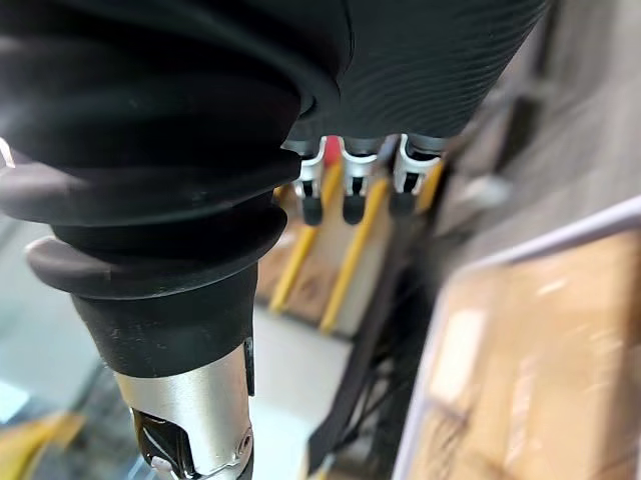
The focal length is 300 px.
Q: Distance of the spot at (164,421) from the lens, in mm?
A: 75
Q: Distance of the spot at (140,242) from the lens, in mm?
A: 53
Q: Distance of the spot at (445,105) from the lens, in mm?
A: 75
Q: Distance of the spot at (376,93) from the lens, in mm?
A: 69
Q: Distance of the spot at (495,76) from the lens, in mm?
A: 68
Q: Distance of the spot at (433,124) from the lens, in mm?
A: 84
